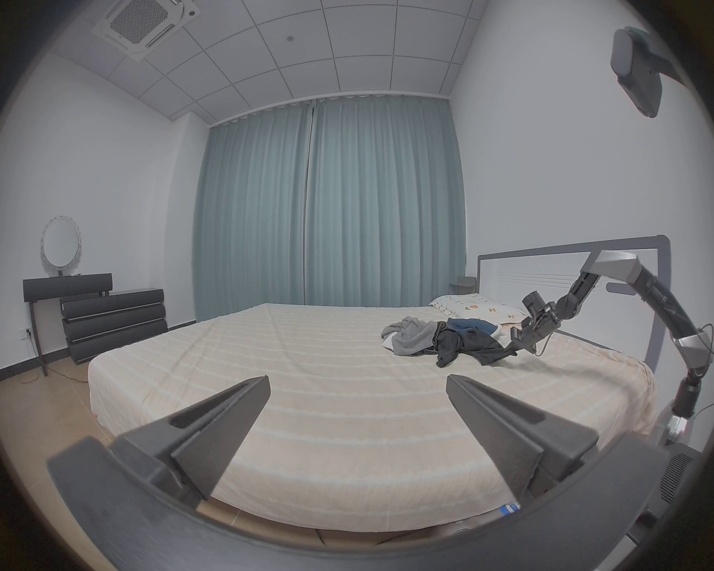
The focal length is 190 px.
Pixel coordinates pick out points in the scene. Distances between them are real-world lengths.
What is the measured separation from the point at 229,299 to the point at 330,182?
180.0cm

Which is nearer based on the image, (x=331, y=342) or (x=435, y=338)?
(x=435, y=338)

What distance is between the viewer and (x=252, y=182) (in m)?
1.961

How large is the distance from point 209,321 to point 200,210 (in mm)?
2011

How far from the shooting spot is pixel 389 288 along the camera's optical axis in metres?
1.922

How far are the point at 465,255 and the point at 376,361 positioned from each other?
5.698 feet

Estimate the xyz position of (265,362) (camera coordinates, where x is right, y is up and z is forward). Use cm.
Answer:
(-30.7, -26.1, 58.9)

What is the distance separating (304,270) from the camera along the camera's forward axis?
77.61 inches

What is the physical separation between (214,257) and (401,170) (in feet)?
7.976

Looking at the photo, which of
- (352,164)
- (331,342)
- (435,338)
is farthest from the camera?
(352,164)

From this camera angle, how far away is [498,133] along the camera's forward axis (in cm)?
103.6

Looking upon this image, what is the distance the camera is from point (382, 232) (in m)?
1.889

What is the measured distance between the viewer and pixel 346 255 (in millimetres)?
1930

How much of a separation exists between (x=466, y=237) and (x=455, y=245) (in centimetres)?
15.3

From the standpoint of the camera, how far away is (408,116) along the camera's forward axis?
1772mm

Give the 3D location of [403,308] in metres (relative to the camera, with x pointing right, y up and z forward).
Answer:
(0.386, -0.194, 1.563)

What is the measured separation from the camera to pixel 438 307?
4.736 ft

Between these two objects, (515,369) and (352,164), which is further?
(352,164)

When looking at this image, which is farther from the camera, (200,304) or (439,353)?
(200,304)

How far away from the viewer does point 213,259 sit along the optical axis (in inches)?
81.49

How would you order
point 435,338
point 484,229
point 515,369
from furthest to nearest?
point 484,229, point 435,338, point 515,369

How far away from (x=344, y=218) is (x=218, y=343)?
1.600m

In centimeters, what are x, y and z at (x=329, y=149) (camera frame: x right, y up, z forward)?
(-30.3, 150.7, 186.3)
